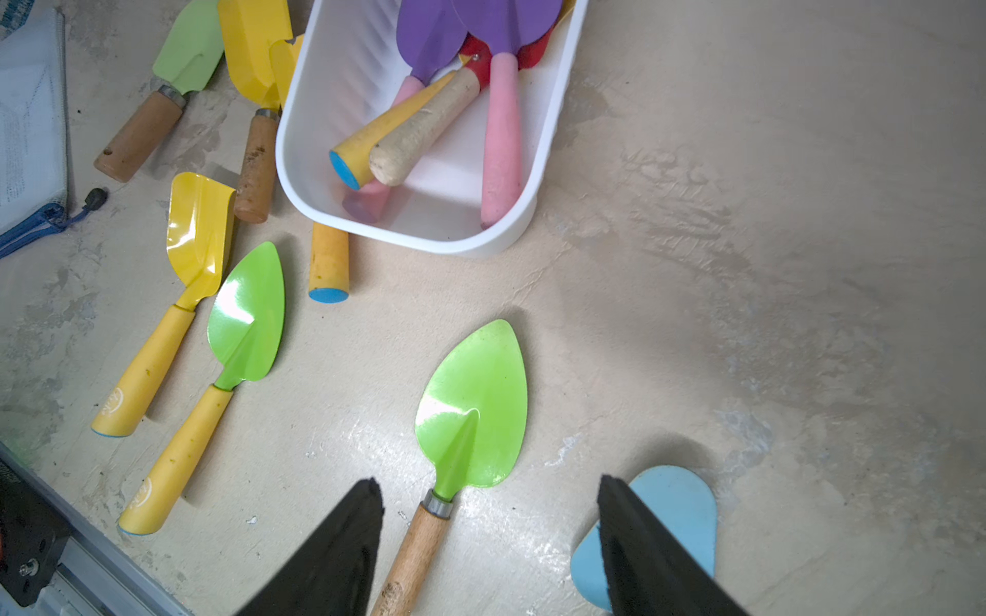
[request] To grab the green shovel at column 474, row 405 from the side while staying clear of the blue shovel at column 671, row 505, approach from its left or right side, camera's view?
[reply] left
[request] If the photo is flipped horizontally, on which side of the blue shovel at column 671, row 505 would the green shovel at column 474, row 405 appear: right or left?
[reply] right
